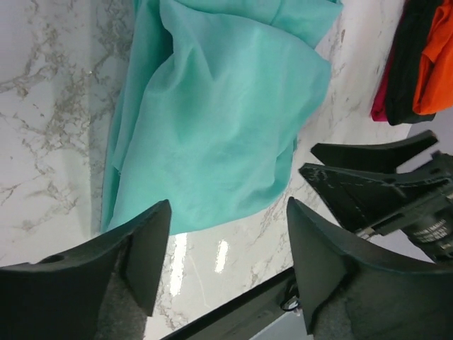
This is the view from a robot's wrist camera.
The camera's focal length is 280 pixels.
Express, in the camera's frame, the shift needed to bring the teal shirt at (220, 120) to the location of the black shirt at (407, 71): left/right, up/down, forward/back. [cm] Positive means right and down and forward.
(26.9, -11.2, 20.8)
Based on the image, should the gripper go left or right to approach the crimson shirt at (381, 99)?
right
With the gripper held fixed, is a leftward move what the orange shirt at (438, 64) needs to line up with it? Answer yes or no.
yes
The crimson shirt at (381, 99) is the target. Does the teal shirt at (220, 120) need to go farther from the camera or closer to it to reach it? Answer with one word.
farther
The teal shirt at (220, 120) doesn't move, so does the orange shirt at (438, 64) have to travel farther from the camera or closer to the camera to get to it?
closer
